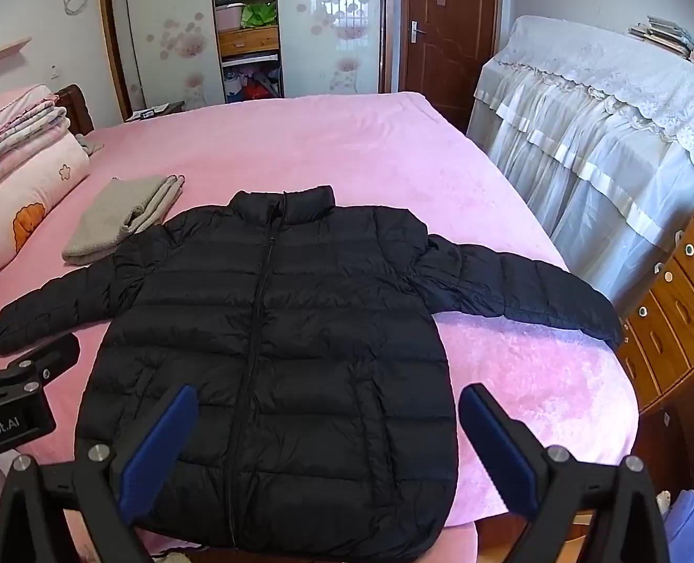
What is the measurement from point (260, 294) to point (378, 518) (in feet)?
1.061

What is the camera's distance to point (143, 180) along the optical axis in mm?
687

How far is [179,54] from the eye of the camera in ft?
5.181

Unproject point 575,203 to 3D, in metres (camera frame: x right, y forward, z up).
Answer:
(0.852, 0.941, 0.295)

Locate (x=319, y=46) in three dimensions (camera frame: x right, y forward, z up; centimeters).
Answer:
(-15.6, 170.2, 157.3)

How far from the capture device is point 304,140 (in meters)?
0.923

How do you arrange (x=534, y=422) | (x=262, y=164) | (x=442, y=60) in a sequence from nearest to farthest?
1. (x=534, y=422)
2. (x=262, y=164)
3. (x=442, y=60)

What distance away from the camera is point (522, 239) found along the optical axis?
22.54 inches

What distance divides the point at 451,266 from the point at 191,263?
408 millimetres

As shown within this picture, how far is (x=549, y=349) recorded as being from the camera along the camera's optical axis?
39.4 cm

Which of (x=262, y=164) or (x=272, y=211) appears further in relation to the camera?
(x=262, y=164)

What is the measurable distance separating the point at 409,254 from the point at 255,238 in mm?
263

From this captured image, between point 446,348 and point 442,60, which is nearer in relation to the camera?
point 446,348

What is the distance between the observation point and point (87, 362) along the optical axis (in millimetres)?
365

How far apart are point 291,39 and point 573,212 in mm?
1929

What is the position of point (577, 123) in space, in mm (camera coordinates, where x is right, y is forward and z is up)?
(873, 859, 598)

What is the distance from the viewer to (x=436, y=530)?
23.4cm

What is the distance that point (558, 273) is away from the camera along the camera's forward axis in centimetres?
47.6

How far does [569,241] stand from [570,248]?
0.026 meters

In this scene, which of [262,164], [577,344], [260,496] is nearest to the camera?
[260,496]

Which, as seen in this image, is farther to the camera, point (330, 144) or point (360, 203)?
point (330, 144)

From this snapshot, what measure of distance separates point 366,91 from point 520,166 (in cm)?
124.8

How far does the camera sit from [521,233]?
0.583 meters
